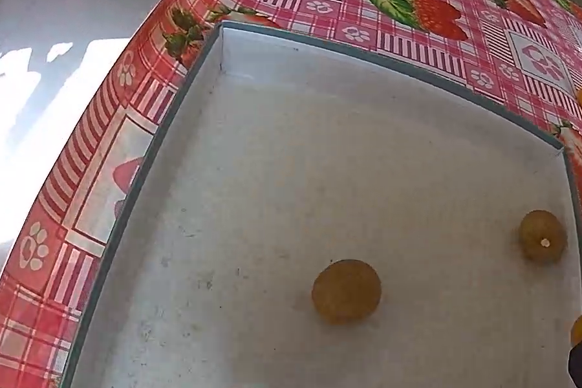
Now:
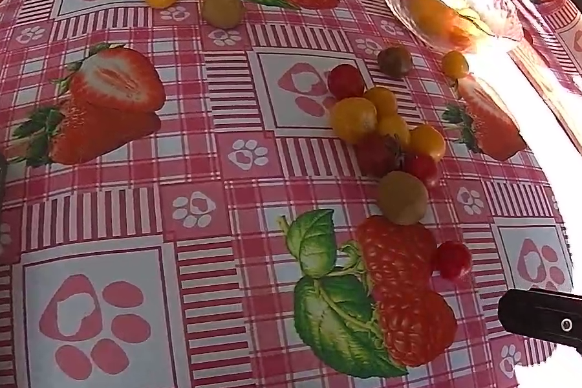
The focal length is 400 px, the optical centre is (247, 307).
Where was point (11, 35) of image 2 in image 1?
[493, 61]
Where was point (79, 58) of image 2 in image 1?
[557, 123]
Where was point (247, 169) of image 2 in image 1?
out of view
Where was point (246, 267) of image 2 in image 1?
out of view
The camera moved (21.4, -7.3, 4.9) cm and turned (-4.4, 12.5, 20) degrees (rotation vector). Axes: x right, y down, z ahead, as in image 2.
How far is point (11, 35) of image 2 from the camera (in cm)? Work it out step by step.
Match in image 1: (493, 61)
Lens distortion: too large to triangulate
Depth by eye: about 18.1 cm
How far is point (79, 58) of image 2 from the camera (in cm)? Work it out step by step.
Match in image 1: (557, 123)
Lens distortion: too large to triangulate
Depth by eye: about 18.1 cm
